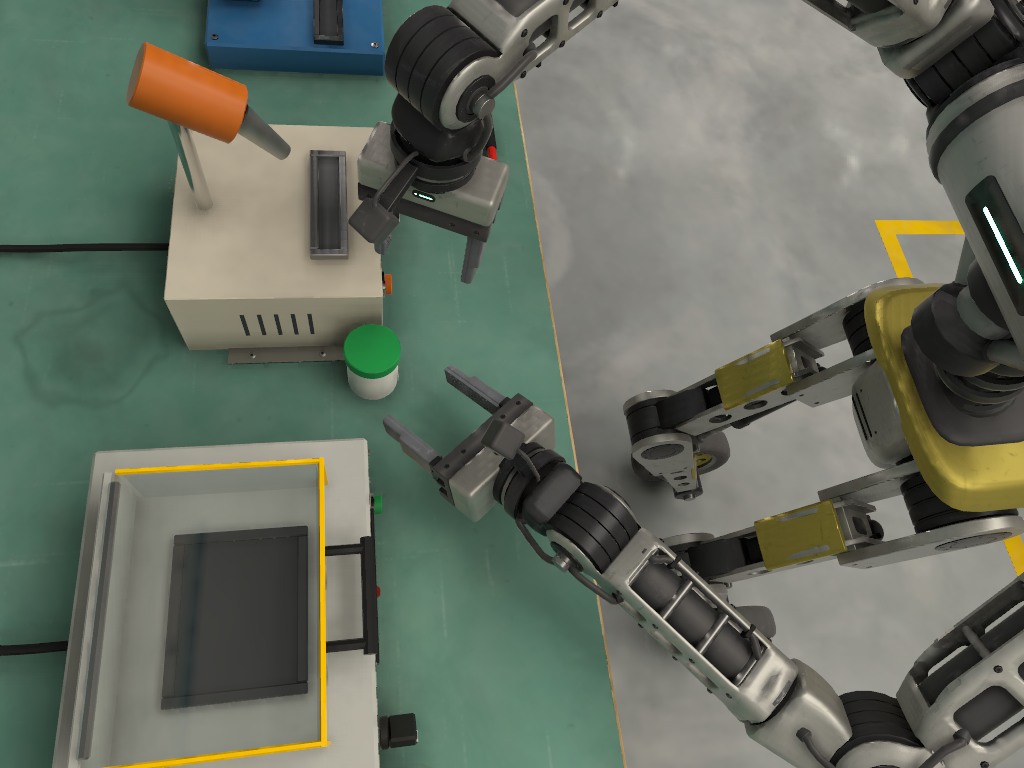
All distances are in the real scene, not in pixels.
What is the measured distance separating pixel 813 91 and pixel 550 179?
0.998 m

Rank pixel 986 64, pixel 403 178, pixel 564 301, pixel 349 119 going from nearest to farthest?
pixel 403 178
pixel 986 64
pixel 349 119
pixel 564 301

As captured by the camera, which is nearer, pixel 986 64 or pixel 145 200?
pixel 986 64

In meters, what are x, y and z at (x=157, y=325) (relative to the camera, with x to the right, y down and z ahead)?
(-0.374, -0.062, 0.771)

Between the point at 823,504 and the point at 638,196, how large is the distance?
4.168 feet

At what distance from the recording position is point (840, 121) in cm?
229.9

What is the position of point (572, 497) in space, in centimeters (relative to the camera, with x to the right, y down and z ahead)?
(5.1, 9.5, 61.3)

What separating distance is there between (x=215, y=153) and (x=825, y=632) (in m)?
1.489

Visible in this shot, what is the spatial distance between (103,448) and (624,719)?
1119 mm

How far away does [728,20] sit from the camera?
7.973 ft

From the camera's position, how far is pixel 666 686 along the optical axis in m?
1.469

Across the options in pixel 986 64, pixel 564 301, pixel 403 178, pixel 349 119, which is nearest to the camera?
pixel 403 178

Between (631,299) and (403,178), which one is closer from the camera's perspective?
(403,178)

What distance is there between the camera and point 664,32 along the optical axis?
235.1 centimetres

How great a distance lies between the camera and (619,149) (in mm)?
2094

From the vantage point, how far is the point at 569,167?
6.671 ft

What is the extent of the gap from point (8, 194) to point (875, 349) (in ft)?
3.340

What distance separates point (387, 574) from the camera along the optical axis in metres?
0.698

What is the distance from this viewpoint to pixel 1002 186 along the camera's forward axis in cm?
59.1

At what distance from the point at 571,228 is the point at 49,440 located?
145.4cm

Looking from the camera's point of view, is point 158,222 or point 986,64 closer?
point 986,64

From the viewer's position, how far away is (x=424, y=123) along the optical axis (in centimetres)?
51.1

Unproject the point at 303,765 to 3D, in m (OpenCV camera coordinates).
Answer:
(-0.149, 0.273, 0.524)
